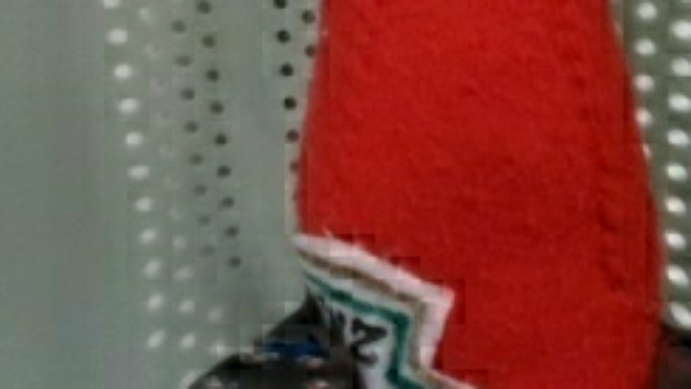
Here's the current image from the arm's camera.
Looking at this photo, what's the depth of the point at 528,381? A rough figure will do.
6 inches.

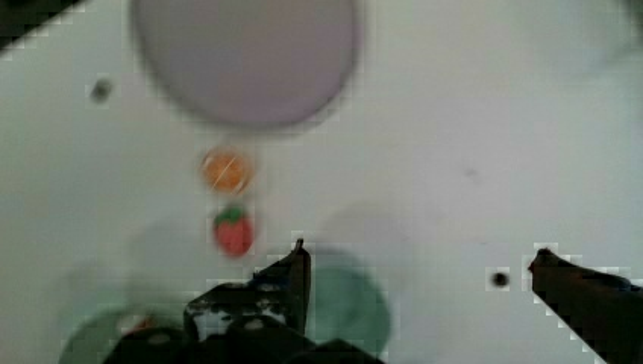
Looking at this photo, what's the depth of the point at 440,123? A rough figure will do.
21 inches.

